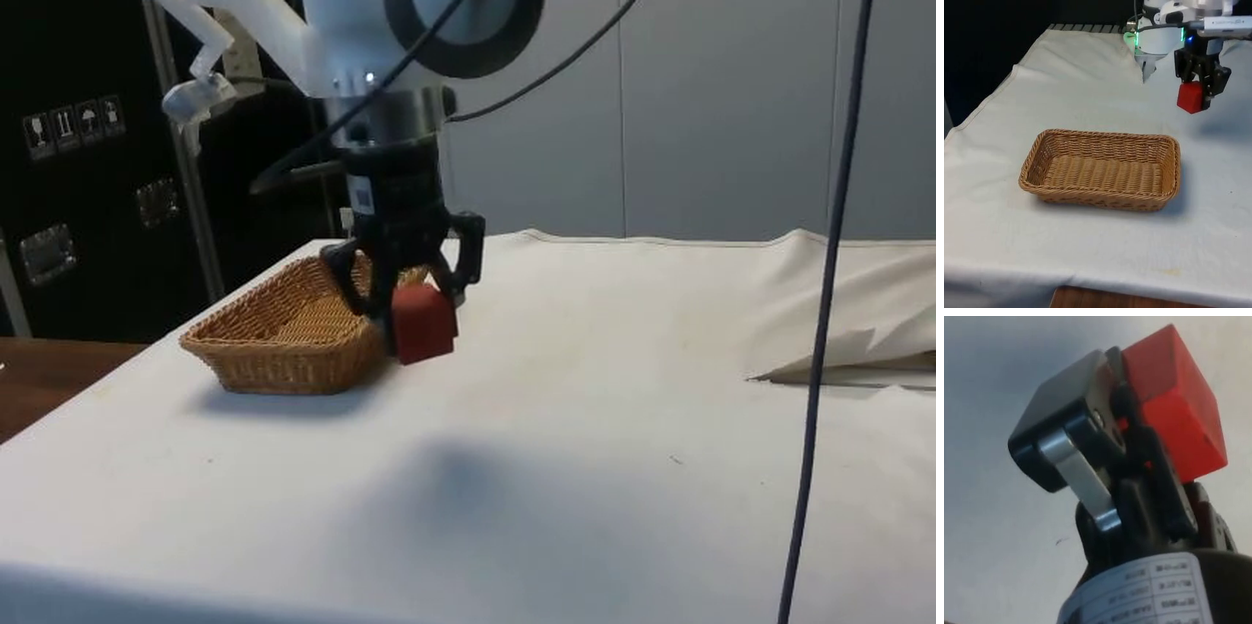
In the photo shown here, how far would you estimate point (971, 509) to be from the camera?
0.43m

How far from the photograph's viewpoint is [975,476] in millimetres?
410

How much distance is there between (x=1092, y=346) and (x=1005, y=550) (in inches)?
8.74

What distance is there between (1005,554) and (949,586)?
7.8 centimetres

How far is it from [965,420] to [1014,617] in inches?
10.34

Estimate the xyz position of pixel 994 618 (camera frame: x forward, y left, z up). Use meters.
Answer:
(0.549, 0.111, -0.159)

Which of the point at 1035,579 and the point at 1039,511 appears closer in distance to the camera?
the point at 1039,511

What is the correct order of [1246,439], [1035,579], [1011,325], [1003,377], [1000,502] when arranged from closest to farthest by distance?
[1011,325], [1003,377], [1246,439], [1000,502], [1035,579]

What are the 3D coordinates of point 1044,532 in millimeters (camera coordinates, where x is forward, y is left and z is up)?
(458, 48, -55)

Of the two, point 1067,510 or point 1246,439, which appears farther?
point 1067,510

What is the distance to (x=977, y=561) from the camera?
48.2cm

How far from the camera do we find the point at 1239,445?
400 millimetres

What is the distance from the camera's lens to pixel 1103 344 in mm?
337

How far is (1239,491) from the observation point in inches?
17.06

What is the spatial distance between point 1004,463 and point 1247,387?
0.18 m

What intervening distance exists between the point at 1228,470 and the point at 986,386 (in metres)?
0.20

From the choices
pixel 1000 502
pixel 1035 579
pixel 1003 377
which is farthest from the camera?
pixel 1035 579

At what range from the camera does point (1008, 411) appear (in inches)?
14.50

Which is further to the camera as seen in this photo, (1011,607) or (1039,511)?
(1011,607)

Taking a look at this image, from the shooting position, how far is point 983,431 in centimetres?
37.9

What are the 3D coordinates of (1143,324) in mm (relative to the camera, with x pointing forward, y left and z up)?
(329, -28, 91)

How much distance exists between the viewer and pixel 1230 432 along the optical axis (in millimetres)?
391

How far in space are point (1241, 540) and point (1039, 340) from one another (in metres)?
0.27
